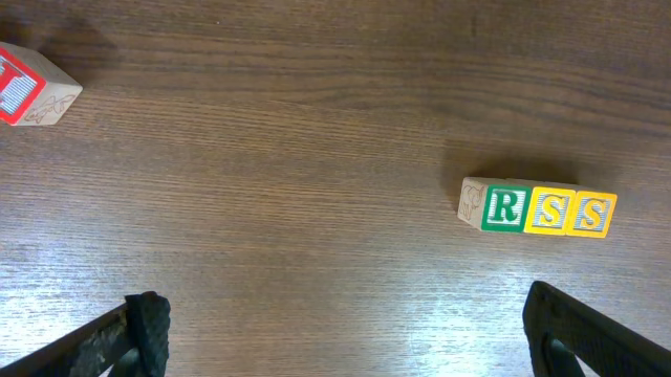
- Compute the lateral displacement of the yellow-faced cube at pixel (548, 218) from the center of the fingertips.
- 13.6 cm right.
- Fingertips to the red-faced cube at pixel (40, 92): how far?
- 18.1 cm.
- how far forward must the claw go to be level with the yellow-faced cube at pixel (548, 218)
- 11.5 cm.
